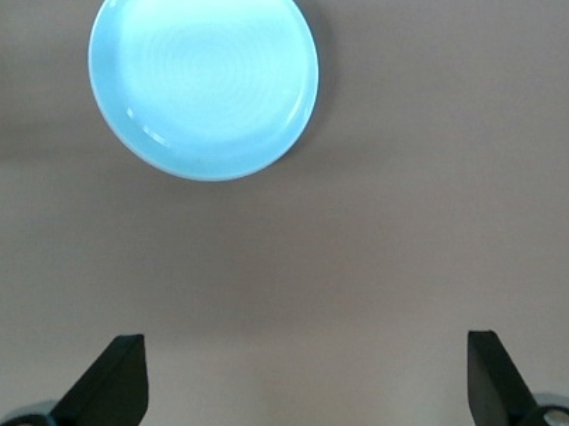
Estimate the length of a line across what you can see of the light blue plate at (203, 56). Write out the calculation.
True size: about 18.6 cm
Edge pixels: (89, 66), (317, 66)
Size in the image = 317 - 89 = 228 px
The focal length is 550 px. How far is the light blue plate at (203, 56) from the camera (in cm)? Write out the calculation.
Depth = focal length * true size / size in the image = 550 * 18.6 / 228 = 44.9 cm
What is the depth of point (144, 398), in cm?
14.6
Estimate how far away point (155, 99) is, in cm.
46.4
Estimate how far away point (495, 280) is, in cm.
51.9
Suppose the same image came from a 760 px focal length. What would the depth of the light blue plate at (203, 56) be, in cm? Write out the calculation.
Depth = focal length * true size / size in the image = 760 * 18.6 / 228 = 62.0 cm
